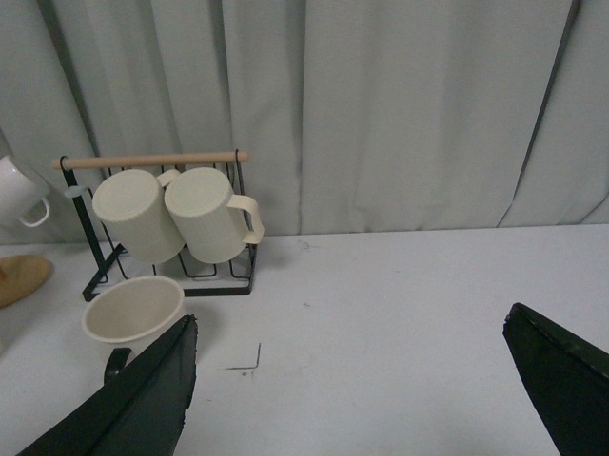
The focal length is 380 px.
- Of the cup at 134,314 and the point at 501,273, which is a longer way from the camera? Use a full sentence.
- Of the cup at 134,314 and the point at 501,273, the more remote from the camera is the point at 501,273.
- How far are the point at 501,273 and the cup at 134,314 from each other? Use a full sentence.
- The direct distance between the point at 501,273 and the cup at 134,314 works out to 48.3 cm.
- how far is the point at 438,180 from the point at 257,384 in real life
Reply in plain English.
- Straight-line distance, the point at 257,384 to the point at 438,180: 38.6 cm.
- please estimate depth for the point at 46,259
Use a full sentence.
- The image puts the point at 46,259 at a depth of 57.3 cm.
